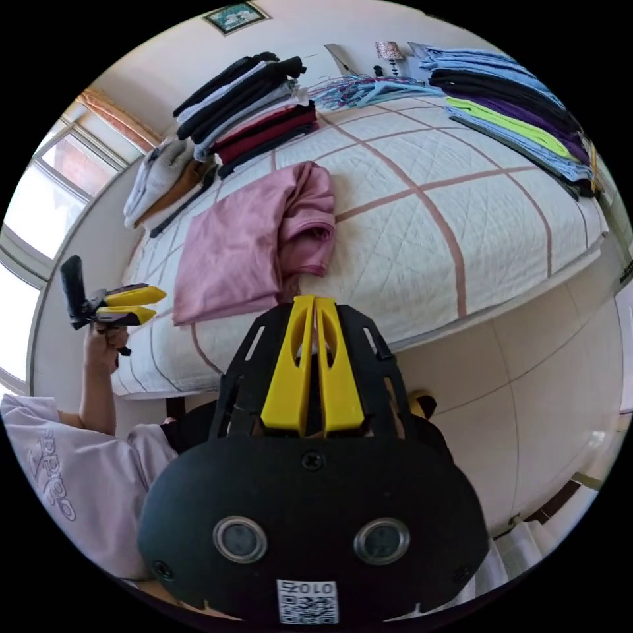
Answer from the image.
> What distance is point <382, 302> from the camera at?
19.5 cm
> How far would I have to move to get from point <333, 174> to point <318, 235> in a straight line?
15.3 cm
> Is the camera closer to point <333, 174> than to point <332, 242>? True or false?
False
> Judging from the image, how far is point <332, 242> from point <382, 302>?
8.6 cm
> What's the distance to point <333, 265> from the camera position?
20.1 cm
